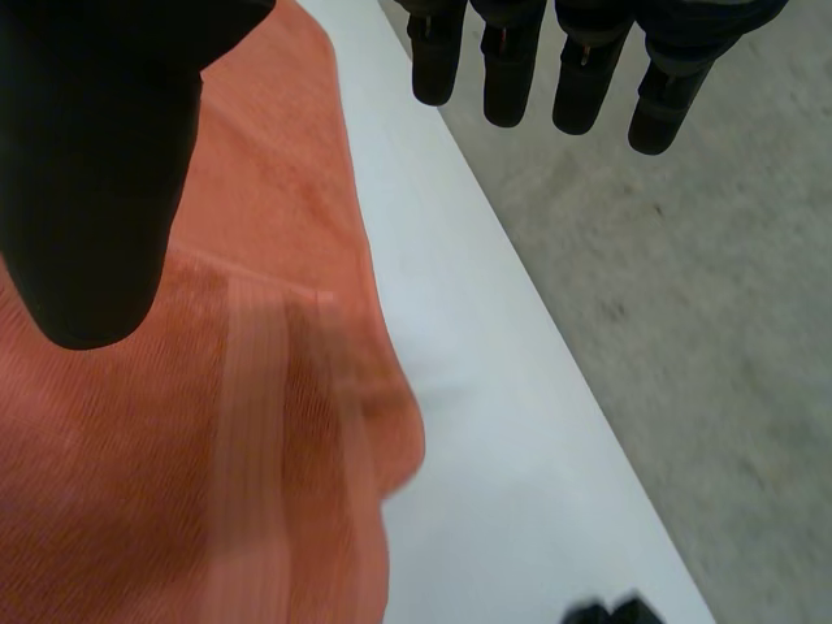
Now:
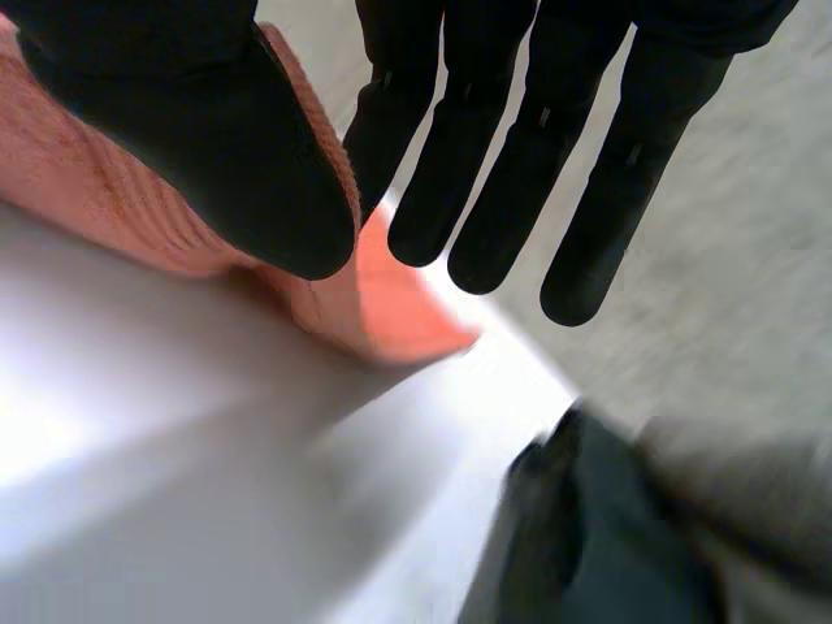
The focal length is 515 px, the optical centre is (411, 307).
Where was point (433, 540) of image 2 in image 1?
out of view
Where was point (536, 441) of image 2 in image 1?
[599, 603]
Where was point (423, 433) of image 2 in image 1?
[501, 570]
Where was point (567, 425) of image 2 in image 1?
[626, 609]
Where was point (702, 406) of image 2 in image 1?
[789, 579]
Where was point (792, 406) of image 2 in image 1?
out of view
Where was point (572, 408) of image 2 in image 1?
[635, 599]
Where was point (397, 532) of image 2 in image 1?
out of view
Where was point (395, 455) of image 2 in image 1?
[475, 593]
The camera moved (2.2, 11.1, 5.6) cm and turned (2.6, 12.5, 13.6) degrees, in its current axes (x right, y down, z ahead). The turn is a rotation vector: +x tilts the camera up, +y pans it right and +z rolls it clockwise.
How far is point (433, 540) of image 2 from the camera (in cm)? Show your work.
Match in image 1: out of view, so can't triangulate
Depth ≈ 23.1 cm
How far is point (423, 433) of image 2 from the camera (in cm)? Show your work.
Match in image 1: (501, 570)
Lens distortion: small
Corrected for the turn = (501, 570) rotated by (-2.6, -12.5, -13.6) degrees = (451, 577)
Disparity in y = 577 − 433 = 144 px
Pixels from centre = 577 − 307 = 270 px
Depth = (focal length × move down − pixels from centre × move ahead) / disparity = (515 × 11.1 − 270 × 5.6) / 144 = (5716.5 − 1512) / 144 = 4204.5 / 144 = 29.2 cm
